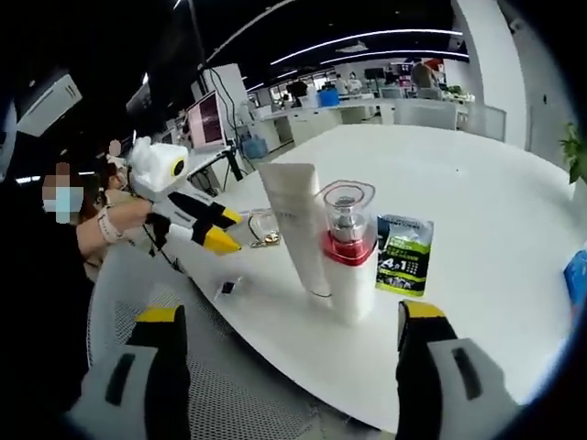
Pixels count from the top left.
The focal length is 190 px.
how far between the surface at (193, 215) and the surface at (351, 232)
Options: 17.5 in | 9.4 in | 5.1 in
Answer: 9.4 in
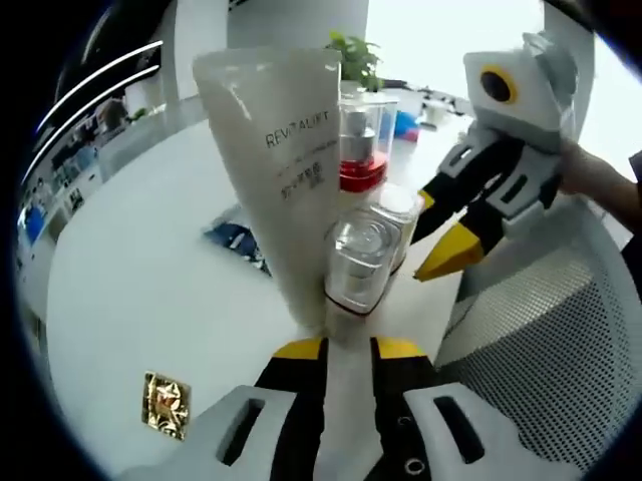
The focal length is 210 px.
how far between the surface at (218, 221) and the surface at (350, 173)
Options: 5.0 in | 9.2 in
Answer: 9.2 in
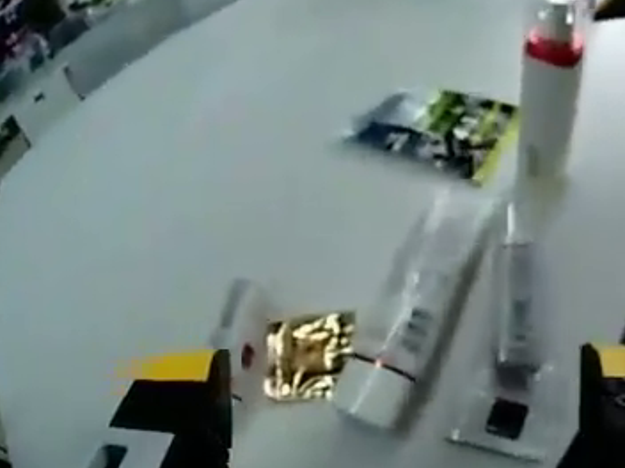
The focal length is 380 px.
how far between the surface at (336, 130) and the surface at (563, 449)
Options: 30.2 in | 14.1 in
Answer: 14.1 in
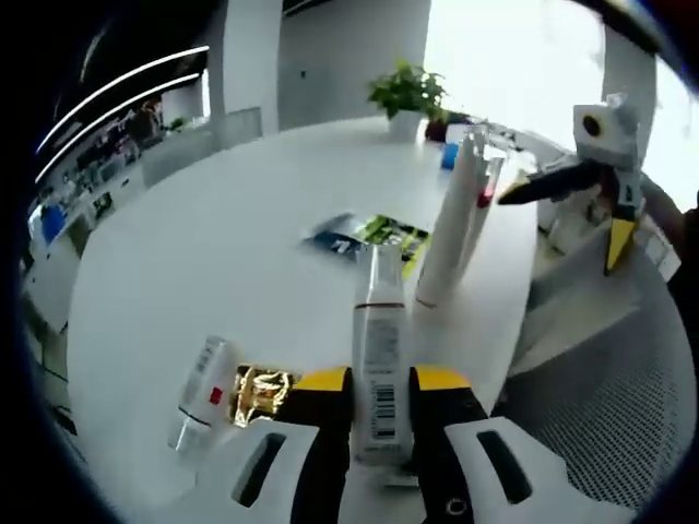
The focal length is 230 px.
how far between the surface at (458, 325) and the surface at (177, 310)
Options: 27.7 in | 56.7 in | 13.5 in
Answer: 13.5 in
